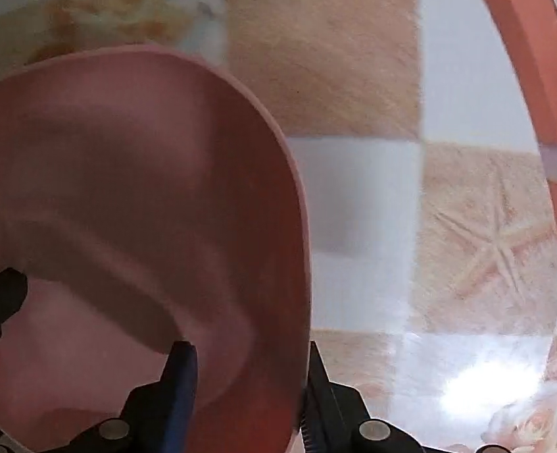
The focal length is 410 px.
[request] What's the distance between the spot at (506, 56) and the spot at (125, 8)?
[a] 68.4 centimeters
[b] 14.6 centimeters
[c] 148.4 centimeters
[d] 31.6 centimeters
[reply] [b]
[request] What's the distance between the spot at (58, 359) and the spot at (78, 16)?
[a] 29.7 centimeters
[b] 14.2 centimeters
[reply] [b]
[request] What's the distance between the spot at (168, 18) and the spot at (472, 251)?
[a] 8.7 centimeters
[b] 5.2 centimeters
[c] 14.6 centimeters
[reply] [c]
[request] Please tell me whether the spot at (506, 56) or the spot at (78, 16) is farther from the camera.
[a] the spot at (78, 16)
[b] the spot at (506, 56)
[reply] [a]
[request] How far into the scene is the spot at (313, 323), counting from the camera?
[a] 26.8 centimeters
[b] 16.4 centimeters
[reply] [b]
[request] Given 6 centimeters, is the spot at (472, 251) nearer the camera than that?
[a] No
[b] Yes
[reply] [a]
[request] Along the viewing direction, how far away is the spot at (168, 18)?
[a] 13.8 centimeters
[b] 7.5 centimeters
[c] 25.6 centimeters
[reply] [a]
